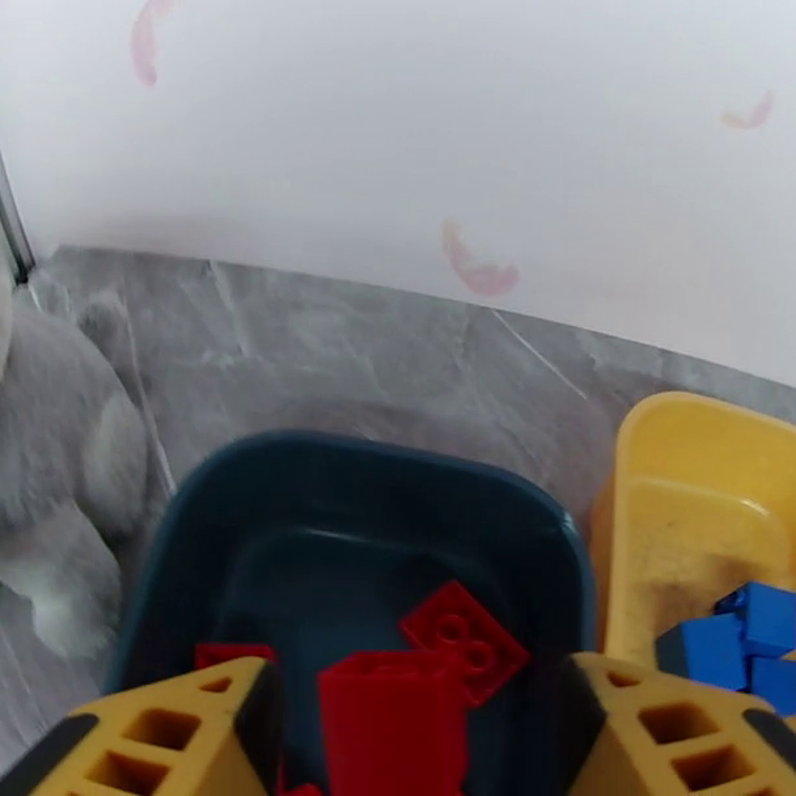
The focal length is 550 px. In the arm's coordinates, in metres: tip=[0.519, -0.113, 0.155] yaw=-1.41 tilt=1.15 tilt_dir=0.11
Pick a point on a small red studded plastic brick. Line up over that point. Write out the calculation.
Small red studded plastic brick: pixel (449, 623)
Going straight down, the gripper lands at: (383, 733)
Offset right in the image ≈ 0.026 m
Offset up in the image ≈ 0.046 m
Image right, in the arm's axes = (cos(yaw), sin(yaw)) = (cos(-1.41), sin(-1.41)) = (0.160, -0.987)
Image up, in the arm's axes = (-sin(yaw), cos(yaw)) = (0.987, 0.160)
Move = offset right × image right + offset up × image up = 0.026 × (0.160, -0.987) + 0.046 × (0.987, 0.160) = (0.050, -0.018) m
Goal = tip + move = (0.519, -0.113) + (0.050, -0.018) = (0.569, -0.131) m
Distance to move = √(0.050² + (-0.018)²) = 0.053 m
Lined up before the move (within 0.02 m)? 0.053 ≥ 0.02, so no
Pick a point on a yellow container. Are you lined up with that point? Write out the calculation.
Yellow container: pixel (723, 499)
Going straight down, the gripper lands at: (383, 733)
Offset right in the image ≈ 0.190 m
Offset up in the image ≈ 0.115 m
Image right, in the arm's axes = (cos(yaw), sin(yaw)) = (cos(-1.41), sin(-1.41)) = (0.160, -0.987)
Image up, in the arm's axes = (-sin(yaw), cos(yaw)) = (0.987, 0.160)
Move = offset right × image right + offset up × image up = 0.190 × (0.160, -0.987) + 0.115 × (0.987, 0.160) = (0.144, -0.169) m
Goal = tip + move = (0.519, -0.113) + (0.144, -0.169) = (0.663, -0.282) m
Distance to move = √(0.144² + (-0.169)²) = 0.222 m
Lined up (within 0.02 m)? 0.222 ≥ 0.02, so no
